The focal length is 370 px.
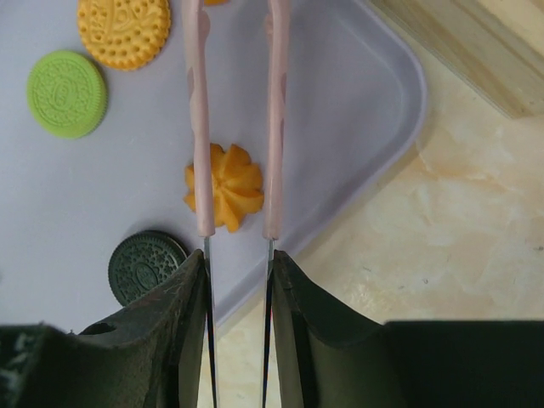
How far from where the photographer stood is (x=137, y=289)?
19.1 cm

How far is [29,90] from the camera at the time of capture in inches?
7.47

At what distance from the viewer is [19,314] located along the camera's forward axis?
213 mm

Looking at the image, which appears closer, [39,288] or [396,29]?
[396,29]

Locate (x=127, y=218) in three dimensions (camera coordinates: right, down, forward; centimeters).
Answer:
(-8.0, 0.8, 19.9)

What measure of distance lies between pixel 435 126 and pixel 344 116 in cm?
4.4

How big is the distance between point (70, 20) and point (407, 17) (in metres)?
0.171

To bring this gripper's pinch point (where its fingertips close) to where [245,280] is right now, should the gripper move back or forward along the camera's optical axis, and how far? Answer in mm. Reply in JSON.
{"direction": "forward", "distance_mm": 48}

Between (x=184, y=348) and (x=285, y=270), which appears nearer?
(x=184, y=348)

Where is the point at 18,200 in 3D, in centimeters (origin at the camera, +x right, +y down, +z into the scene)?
(-14.8, -0.2, 20.5)

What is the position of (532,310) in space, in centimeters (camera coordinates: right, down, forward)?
(12.8, 5.3, 18.6)

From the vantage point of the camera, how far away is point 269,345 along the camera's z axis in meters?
0.202

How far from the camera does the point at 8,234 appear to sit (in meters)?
0.208

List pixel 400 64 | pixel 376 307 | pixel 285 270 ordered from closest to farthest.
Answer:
pixel 285 270 < pixel 400 64 < pixel 376 307

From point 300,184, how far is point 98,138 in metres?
0.113

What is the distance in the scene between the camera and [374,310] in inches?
7.63

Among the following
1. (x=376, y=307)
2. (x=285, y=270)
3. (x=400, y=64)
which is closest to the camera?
(x=285, y=270)

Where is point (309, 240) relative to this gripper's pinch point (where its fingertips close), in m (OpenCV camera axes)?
(0.031, -0.003, 0.041)

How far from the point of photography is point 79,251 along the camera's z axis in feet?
0.671

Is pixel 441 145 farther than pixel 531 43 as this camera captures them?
Yes

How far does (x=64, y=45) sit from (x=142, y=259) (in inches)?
4.89

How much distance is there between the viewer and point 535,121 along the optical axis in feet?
0.579

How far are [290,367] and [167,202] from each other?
0.129 m

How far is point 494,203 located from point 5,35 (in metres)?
0.273

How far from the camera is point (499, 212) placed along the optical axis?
18.2 cm

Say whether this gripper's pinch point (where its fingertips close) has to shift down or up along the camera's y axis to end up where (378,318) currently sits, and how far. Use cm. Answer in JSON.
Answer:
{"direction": "down", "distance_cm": 3.8}

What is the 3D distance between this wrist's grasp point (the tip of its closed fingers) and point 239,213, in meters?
0.041
